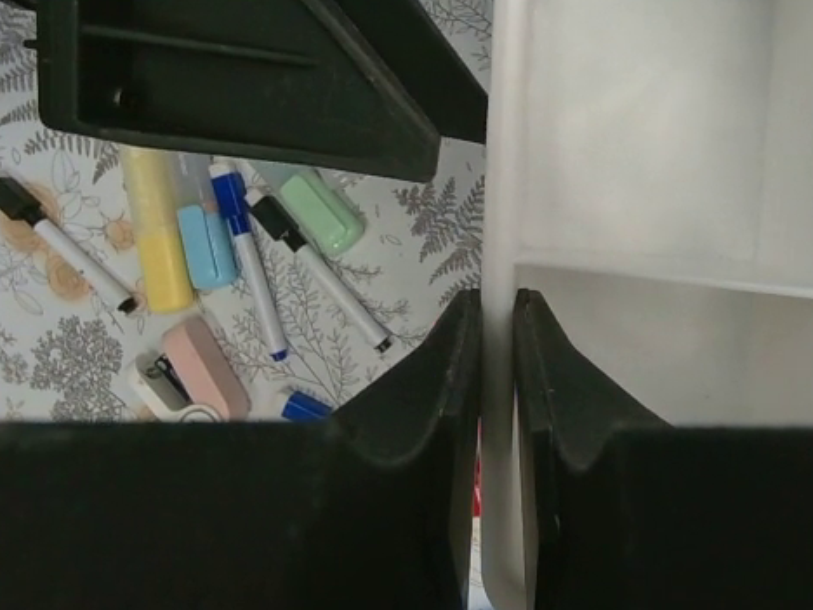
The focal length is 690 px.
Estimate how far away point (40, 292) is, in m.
0.388
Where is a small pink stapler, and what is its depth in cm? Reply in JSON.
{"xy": [190, 348], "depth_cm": 35.7}
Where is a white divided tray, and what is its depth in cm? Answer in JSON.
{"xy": [777, 122], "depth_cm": 13.8}
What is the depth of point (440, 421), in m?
0.077
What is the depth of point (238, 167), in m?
0.375
